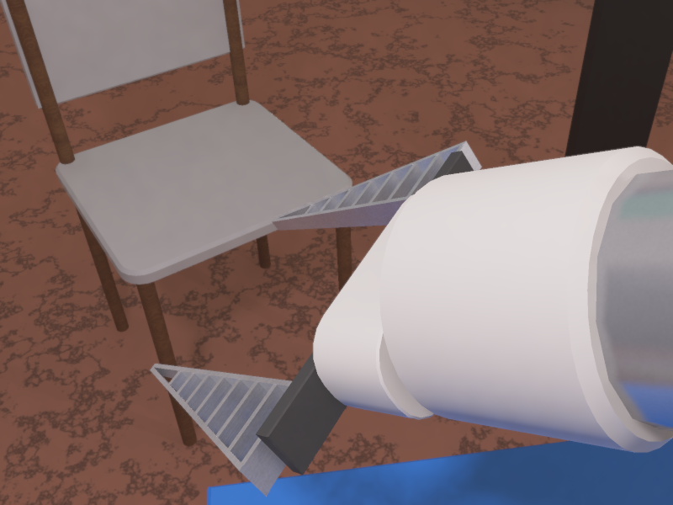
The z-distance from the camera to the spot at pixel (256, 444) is 0.2 meters.
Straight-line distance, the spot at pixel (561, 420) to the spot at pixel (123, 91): 2.6 meters.
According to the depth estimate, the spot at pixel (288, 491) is 0.3 meters from the camera.
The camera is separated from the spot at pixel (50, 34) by 1.2 meters.
